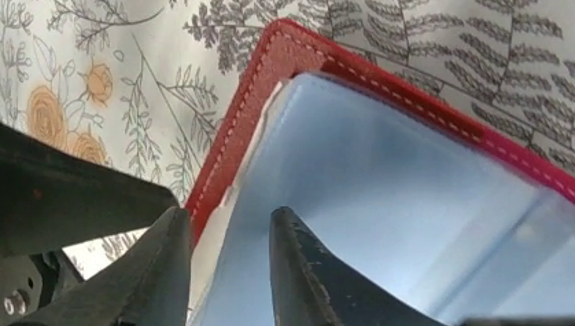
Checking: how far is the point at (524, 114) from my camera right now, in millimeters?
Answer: About 147 millimeters.
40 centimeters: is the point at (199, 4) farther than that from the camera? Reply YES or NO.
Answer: NO.
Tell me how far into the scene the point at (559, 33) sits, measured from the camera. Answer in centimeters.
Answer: About 13.9 centimeters.
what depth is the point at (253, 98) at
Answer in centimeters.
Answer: About 15.7 centimeters.
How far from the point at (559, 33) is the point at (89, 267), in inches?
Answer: About 9.2 inches.
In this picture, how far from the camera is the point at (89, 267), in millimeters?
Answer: About 289 millimeters.
